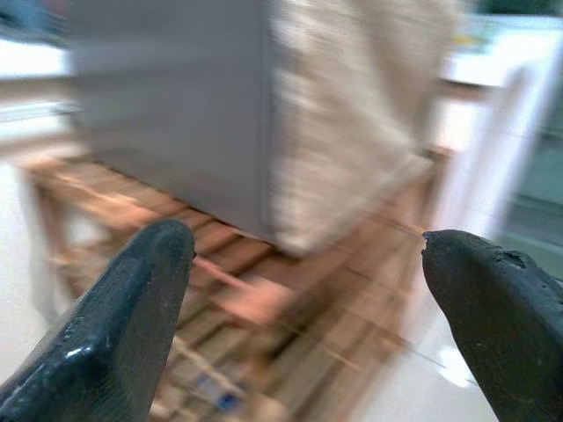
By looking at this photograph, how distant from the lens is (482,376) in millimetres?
78

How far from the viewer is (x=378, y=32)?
1.076ft

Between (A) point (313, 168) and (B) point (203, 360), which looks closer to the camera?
(A) point (313, 168)

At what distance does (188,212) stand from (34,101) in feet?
1.057

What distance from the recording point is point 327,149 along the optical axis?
337mm

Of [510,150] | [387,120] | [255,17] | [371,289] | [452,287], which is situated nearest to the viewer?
[452,287]

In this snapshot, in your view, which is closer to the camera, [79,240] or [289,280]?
[289,280]

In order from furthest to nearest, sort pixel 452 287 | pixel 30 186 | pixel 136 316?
pixel 30 186 > pixel 452 287 > pixel 136 316

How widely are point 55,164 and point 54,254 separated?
6.78 inches

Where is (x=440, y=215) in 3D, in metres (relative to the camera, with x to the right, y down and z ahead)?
(0.351, 0.019, 0.789)

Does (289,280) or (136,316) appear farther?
(289,280)

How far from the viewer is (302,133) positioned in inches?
12.22

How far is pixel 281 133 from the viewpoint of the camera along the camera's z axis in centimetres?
31.9

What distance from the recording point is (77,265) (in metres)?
0.670

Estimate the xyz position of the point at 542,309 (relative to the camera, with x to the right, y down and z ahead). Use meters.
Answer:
(0.045, 0.018, 0.062)

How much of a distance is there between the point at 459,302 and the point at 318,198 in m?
0.276

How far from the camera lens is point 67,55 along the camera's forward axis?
1.824 feet

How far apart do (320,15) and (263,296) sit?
0.240m

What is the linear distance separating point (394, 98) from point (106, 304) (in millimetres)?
396

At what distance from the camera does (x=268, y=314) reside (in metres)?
0.312

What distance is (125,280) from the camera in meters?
0.067

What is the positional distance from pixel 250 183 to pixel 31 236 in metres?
0.467

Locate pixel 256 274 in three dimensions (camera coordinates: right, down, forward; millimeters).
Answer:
(-25, 67, 353)
